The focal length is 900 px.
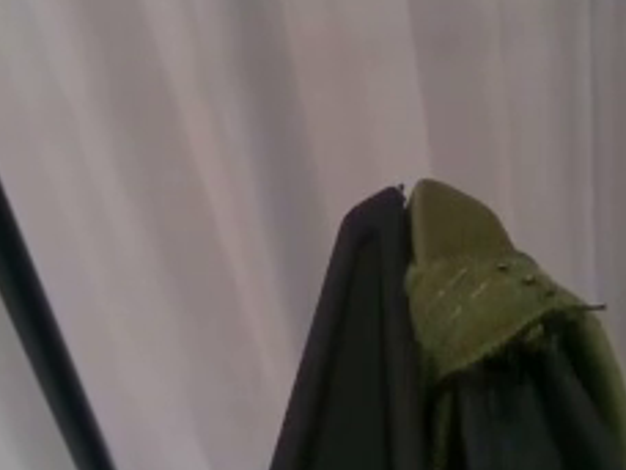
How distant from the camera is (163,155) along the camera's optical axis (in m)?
1.131

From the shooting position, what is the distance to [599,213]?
125.0 centimetres

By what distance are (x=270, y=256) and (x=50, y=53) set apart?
381 mm

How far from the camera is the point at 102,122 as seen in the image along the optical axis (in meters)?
1.100

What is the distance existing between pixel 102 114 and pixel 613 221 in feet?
2.332

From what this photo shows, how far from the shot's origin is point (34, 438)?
1.315 meters

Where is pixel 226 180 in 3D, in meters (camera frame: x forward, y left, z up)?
(1.156, 0.109, 0.069)

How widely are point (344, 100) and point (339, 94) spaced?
0.035 feet

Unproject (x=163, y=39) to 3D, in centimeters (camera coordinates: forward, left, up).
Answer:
(105.4, 17.3, 22.7)

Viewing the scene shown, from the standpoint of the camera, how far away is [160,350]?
1295mm

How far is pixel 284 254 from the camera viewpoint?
1.213 meters

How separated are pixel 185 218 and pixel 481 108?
1.344 ft

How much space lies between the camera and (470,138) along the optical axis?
1.177m

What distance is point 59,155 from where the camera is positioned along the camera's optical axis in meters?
1.119

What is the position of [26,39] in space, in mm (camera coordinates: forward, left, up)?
(1039, 327, 223)

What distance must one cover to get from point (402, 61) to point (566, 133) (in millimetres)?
248

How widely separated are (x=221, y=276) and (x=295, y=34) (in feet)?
1.156

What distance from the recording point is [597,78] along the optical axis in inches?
45.08
